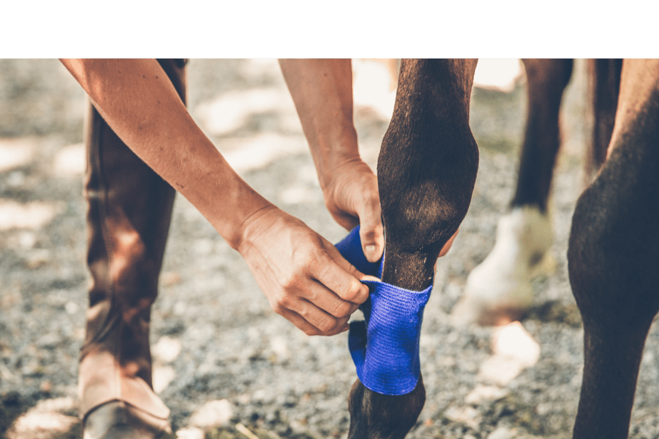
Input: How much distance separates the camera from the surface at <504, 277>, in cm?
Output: 146 cm
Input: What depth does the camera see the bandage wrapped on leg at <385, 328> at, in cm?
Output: 93 cm
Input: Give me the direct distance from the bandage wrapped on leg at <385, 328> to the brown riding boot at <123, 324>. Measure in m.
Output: 0.36 m
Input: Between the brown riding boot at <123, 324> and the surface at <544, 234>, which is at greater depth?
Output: The surface at <544, 234>
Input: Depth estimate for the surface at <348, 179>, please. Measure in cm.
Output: 103 cm
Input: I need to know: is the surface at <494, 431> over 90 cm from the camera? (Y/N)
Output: Y
